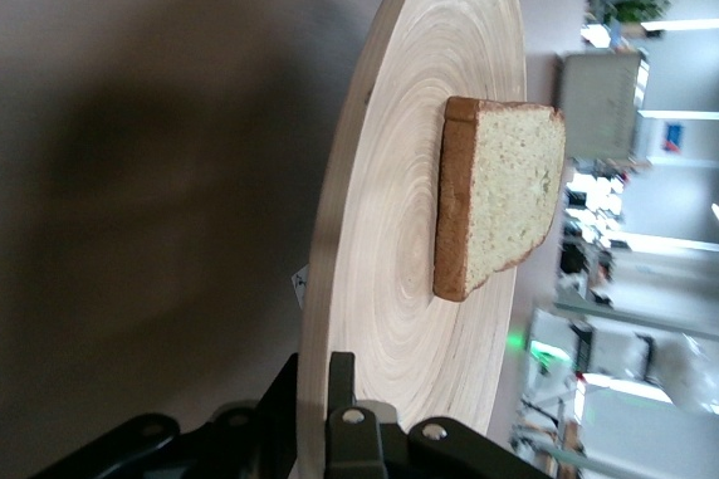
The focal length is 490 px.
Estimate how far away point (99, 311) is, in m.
0.152
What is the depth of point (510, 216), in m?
0.300
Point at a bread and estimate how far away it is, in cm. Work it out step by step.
Position in the image: (502, 160)
Edge pixels: (491, 273), (507, 103)
Span in the image = sqrt((507 - 491)^2 + (273 - 103)^2) = 171 px
Real span ≈ 10.1 cm
Depth = focal length * real span / span in the image = 490 * 10.1 / 171 = 28.9 cm
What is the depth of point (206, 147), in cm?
18.6
